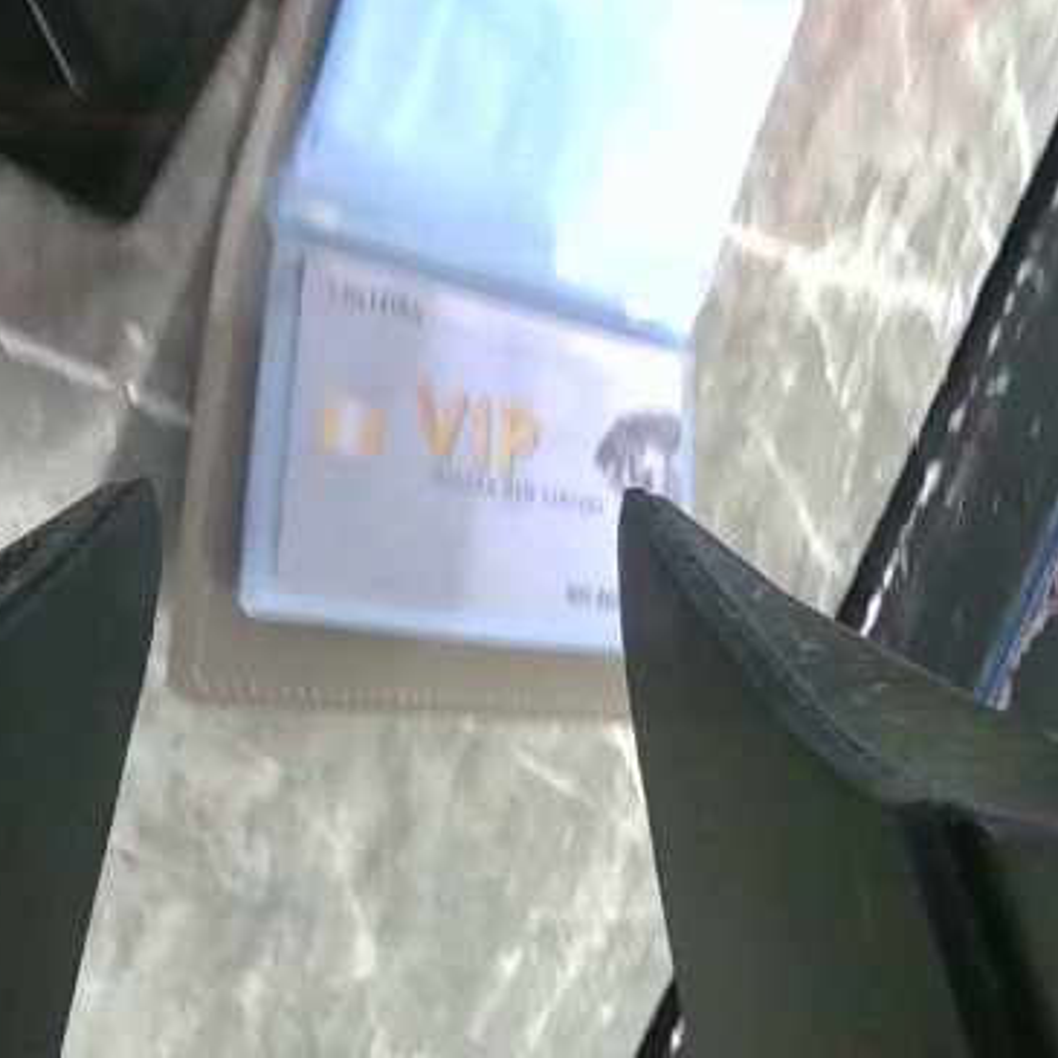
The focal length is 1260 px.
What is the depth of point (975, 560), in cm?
33.3
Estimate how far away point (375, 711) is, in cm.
22.4
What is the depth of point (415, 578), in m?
0.20
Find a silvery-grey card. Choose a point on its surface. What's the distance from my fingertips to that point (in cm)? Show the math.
Where the fingertips would meet: pixel (385, 517), depth: about 14.9 cm
Silvery-grey card: pixel (479, 418), depth: about 21.4 cm
Forward = object depth - fingertip depth = 21.4 - 14.9 = 6.5 cm
Right of the fingertips: about 1.3 cm
Down from the fingertips: about -0.9 cm
Distance = sqrt(forward^2 + right^2 + down^2) = sqrt(6.5^2 + 1.3^2 + (-0.9)^2) = 6.7 cm
